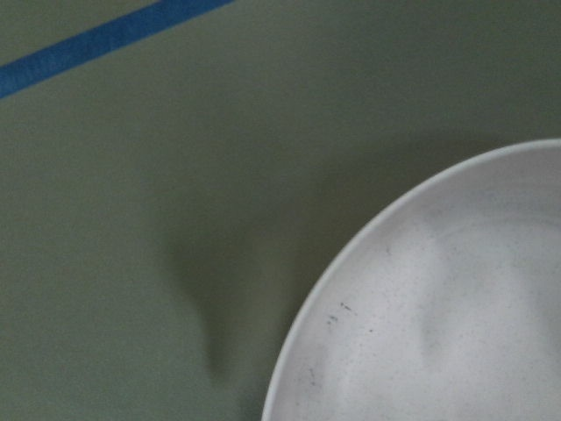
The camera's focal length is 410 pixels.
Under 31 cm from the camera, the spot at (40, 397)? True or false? true
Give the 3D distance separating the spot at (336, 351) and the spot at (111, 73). roughly 13.5 cm
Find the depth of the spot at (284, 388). It's roughly 14.7 cm from the lens.
